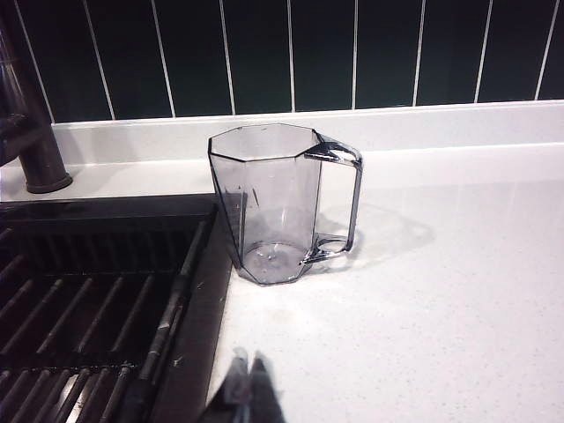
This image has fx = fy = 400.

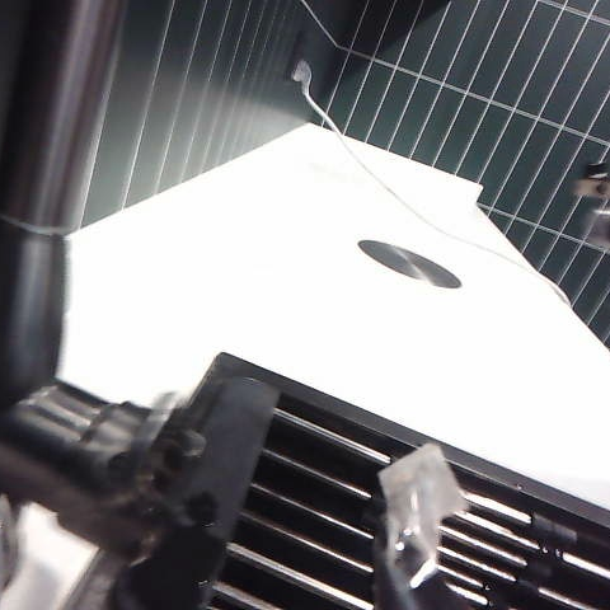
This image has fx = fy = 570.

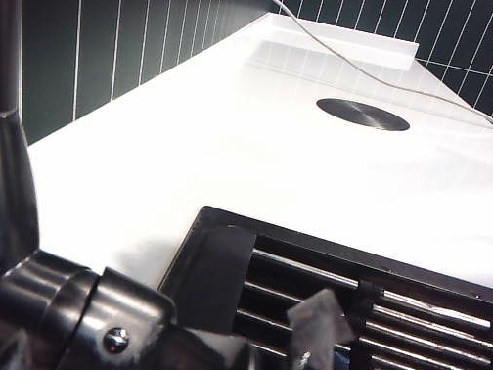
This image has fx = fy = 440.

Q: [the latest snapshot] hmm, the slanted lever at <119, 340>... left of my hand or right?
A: Going by the photo, left.
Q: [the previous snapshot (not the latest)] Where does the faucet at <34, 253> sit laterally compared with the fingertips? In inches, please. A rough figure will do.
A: Looks like 2 inches to the left.
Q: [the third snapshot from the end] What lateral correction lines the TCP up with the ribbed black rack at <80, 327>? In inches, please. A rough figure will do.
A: About 7 inches to the left.
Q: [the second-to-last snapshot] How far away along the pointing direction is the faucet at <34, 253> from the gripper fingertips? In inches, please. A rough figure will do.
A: 3 inches or so.
